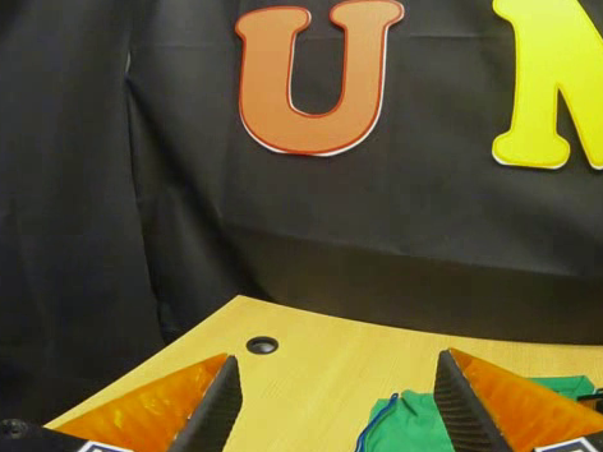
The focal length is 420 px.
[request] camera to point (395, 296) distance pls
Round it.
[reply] 66 centimeters.
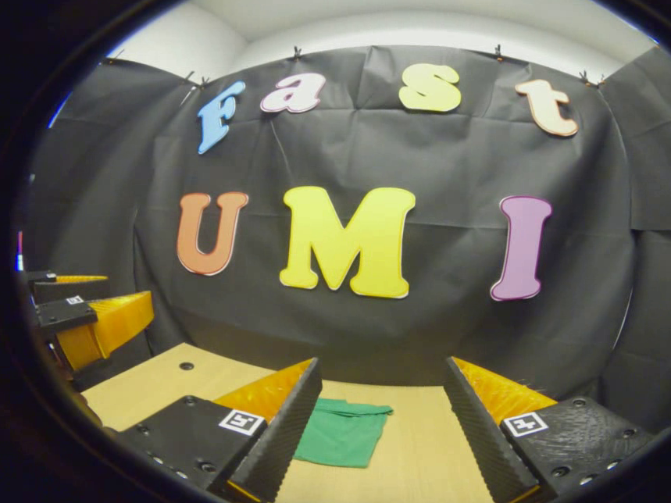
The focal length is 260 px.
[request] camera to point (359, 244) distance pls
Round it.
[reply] 64 centimeters.
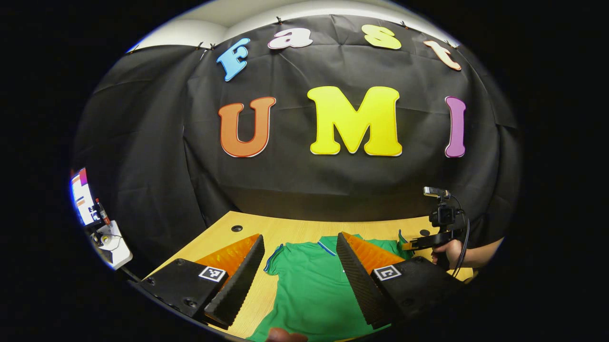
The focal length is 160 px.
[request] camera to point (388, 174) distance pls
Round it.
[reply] 52 centimeters.
